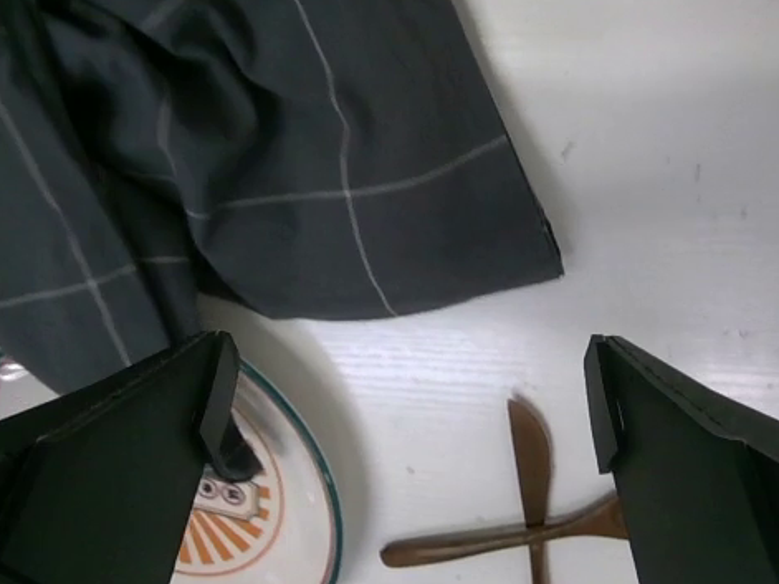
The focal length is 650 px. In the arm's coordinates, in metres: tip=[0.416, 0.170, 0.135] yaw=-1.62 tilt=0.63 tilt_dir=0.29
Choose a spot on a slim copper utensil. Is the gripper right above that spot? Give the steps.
Slim copper utensil: pixel (601, 518)
Spot straight below the gripper: (481, 245)
Gap right in the picture ≈ 0.052 m
Gap up in the picture ≈ -0.122 m
Picture right, in the arm's axes = (cos(yaw), sin(yaw)) = (cos(-1.62), sin(-1.62)) = (-0.049, -0.999)
Picture up, in the arm's axes = (-sin(yaw), cos(yaw)) = (0.999, -0.049)
Move = gap right × picture right + gap up × picture up = 0.052 × (-0.049, -0.999) + (-0.122) × (0.999, -0.049) = (-0.124, -0.046) m
Goal = tip + move = (0.416, 0.170) + (-0.124, -0.046) = (0.292, 0.124) m
Length of the move = √((-0.124)² + (-0.046)²) = 0.132 m
Lined up (within 0.02 m)? 0.132 ≥ 0.02, so no
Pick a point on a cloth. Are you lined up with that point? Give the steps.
Cloth: pixel (174, 86)
Spot straight below the gripper: (481, 245)
Gap right in the picture ≈ -0.105 m
Gap up in the picture ≈ 0.056 m
Picture right, in the arm's axes = (cos(yaw), sin(yaw)) = (cos(-1.62), sin(-1.62)) = (-0.049, -0.999)
Picture up, in the arm's axes = (-sin(yaw), cos(yaw)) = (0.999, -0.049)
Move = gap right × picture right + gap up × picture up = -0.105 × (-0.049, -0.999) + 0.056 × (0.999, -0.049) = (0.061, 0.102) m
Goal = tip + move = (0.416, 0.170) + (0.061, 0.102) = (0.477, 0.272) m
Length of the move = √(0.061² + 0.102²) = 0.119 m
Lined up (within 0.02 m)? 0.119 ≥ 0.02, so no
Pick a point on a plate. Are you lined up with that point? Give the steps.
Plate: pixel (258, 563)
Spot straight below the gripper: (481, 245)
Gap right in the picture ≈ -0.115 m
Gap up in the picture ≈ -0.182 m
Picture right, in the arm's axes = (cos(yaw), sin(yaw)) = (cos(-1.62), sin(-1.62)) = (-0.049, -0.999)
Picture up, in the arm's axes = (-sin(yaw), cos(yaw)) = (0.999, -0.049)
Move = gap right × picture right + gap up × picture up = -0.115 × (-0.049, -0.999) + (-0.182) × (0.999, -0.049) = (-0.176, 0.124) m
Goal = tip + move = (0.416, 0.170) + (-0.176, 0.124) = (0.240, 0.294) m
Length of the move = √((-0.176)² + 0.124²) = 0.215 m
Lined up (within 0.02 m)? 0.215 ≥ 0.02, so no
